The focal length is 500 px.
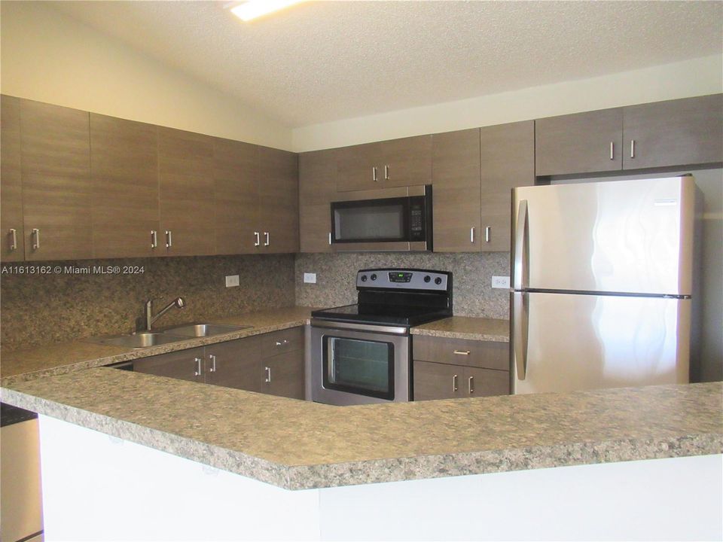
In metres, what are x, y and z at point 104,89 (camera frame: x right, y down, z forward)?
(-1.49, -1.05, 2.89)

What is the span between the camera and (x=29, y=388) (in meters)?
1.42

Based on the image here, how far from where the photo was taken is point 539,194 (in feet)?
8.06

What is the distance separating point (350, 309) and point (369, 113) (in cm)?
148

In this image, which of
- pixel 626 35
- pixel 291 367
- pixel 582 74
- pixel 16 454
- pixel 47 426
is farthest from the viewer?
pixel 291 367

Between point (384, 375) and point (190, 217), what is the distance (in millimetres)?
1556

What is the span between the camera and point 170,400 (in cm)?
125

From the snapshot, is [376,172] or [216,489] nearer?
[216,489]

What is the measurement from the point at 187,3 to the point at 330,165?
1.46 meters

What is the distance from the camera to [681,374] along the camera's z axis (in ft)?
7.14

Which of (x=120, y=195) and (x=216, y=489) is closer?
(x=216, y=489)

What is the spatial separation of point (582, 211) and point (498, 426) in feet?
5.47

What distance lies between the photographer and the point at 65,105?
2719 mm

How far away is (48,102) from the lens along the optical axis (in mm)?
2598

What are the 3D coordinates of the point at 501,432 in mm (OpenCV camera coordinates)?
(267, 307, 950)

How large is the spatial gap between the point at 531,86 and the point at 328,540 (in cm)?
297

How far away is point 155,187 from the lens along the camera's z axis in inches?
112

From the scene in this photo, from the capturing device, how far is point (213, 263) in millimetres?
3592

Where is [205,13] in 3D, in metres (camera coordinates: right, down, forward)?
(-0.80, -1.32, 2.56)

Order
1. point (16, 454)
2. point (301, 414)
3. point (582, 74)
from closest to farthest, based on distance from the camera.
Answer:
point (301, 414), point (16, 454), point (582, 74)

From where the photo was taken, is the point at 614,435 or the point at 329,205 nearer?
the point at 614,435

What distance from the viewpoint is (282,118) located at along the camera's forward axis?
3.98 meters

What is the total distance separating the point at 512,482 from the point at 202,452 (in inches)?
23.8
